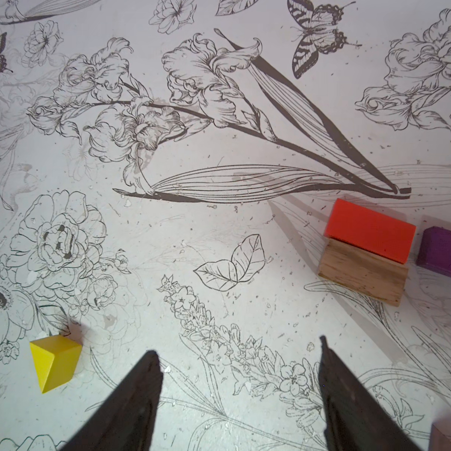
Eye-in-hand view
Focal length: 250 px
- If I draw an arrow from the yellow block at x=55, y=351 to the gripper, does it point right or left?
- right
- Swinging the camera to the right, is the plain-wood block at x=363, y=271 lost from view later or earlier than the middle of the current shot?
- later
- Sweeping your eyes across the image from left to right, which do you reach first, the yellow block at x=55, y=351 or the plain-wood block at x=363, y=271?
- the yellow block
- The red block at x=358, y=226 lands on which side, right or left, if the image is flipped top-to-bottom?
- right
